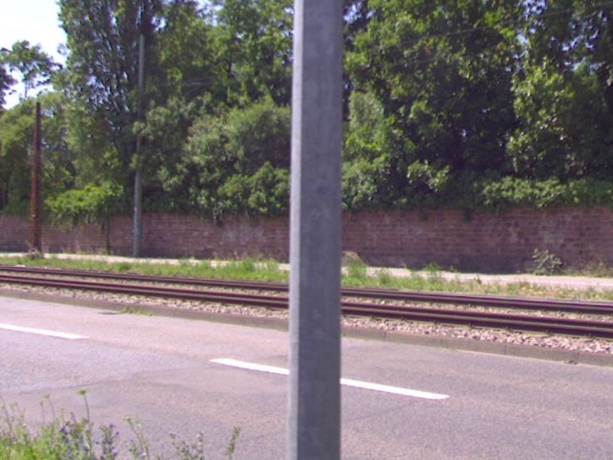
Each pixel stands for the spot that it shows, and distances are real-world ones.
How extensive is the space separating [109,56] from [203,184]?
9.92m

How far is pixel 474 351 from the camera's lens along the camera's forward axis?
10.9m

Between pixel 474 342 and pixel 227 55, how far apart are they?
40.0 metres

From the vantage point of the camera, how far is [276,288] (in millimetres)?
24046

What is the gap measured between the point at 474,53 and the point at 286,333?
1591 cm

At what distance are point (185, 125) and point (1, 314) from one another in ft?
70.0

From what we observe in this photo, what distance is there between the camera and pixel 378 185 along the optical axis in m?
28.5

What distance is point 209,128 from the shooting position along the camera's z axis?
37.5 meters

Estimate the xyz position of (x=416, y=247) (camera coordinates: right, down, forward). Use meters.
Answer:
(3.71, 0.58, 27.60)

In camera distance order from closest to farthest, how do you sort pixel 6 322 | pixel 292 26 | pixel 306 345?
pixel 292 26 < pixel 306 345 < pixel 6 322

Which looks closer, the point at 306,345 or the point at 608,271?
the point at 306,345

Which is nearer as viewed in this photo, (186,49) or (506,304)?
(506,304)

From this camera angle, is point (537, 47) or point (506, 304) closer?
point (506, 304)

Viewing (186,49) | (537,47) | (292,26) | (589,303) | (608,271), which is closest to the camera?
(292,26)

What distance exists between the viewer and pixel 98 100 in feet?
133

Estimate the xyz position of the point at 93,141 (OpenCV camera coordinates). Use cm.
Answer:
(-1041, -423, 4136)

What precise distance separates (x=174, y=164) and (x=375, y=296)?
18643 millimetres

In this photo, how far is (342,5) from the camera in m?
2.50

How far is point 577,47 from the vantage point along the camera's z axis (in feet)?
75.9

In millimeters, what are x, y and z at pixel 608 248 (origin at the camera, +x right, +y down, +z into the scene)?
(8387, 497, 22388)

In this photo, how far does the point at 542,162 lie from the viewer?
23740 millimetres

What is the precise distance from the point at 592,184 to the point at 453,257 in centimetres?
540

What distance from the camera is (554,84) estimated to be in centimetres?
2259
